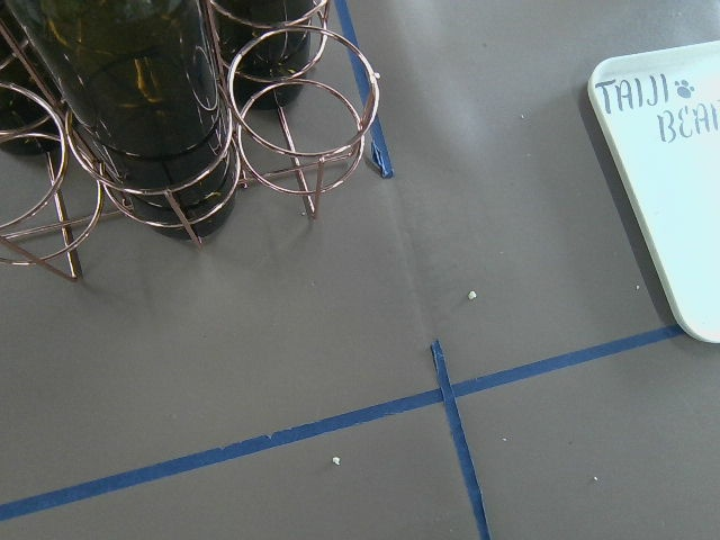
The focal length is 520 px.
Prompt: Say the depth of the point at (x=335, y=71). In mm, please. Format: JSON
Response: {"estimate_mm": 441}

Prompt: How much distance lies between the point at (x=696, y=341) and the point at (x=143, y=339), point to point, in mm? Format: JSON
Response: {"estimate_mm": 441}

Prompt: what is distance of the point at (x=451, y=323) to the camera
In mm, please. Format: JSON
Response: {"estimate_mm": 407}

Prompt: Does the point at (x=314, y=228) sit beyond the 820 millimeters mark from the camera? Format: JSON
Response: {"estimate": false}

